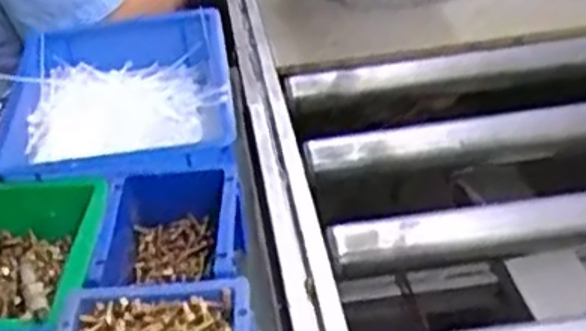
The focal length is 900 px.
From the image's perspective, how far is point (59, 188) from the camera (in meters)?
0.705

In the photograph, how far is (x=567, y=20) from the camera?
1.139 meters

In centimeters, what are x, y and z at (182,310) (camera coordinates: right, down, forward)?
(-6.9, 9.1, 55.9)

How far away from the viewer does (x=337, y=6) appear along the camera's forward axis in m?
1.203

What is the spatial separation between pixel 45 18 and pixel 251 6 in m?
0.276

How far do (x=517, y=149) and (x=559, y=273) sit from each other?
0.693 ft

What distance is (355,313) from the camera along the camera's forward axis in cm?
112.1

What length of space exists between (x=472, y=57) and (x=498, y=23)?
10.5 cm

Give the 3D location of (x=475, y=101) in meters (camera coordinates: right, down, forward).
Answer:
(0.221, -0.078, 1.125)

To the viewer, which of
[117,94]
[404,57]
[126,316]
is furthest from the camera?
[404,57]

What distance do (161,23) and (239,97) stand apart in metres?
0.118

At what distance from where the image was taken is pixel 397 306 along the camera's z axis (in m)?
1.125

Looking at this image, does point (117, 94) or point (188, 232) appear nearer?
point (188, 232)

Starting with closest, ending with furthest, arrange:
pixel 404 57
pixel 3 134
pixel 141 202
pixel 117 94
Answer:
pixel 141 202 → pixel 3 134 → pixel 117 94 → pixel 404 57

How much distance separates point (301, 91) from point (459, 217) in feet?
0.992

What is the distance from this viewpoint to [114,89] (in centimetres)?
89.8

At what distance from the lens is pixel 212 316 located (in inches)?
22.13

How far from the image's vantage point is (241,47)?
109.0cm

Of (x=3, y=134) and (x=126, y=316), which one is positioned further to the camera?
(x=3, y=134)

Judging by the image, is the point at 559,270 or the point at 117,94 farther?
the point at 559,270

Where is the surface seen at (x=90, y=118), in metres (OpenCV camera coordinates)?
(-0.197, -0.046, 0.864)

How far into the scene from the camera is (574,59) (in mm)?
1084

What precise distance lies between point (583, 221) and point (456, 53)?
11.95 inches
